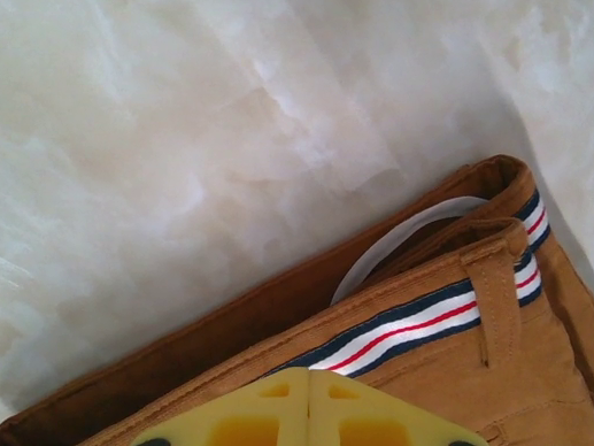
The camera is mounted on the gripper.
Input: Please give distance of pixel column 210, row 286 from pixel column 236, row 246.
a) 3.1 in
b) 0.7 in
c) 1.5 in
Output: b
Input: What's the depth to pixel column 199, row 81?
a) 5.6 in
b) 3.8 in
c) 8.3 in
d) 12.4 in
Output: a
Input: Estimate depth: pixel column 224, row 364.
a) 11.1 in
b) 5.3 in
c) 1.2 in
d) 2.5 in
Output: b
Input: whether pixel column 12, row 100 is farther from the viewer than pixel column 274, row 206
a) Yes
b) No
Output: b
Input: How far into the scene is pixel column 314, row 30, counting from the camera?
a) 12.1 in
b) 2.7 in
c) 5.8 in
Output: c
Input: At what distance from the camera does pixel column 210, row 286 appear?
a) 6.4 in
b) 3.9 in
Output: a
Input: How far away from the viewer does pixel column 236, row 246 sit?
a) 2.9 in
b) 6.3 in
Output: b
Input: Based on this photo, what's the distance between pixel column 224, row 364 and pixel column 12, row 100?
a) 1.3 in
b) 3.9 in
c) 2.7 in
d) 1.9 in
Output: b
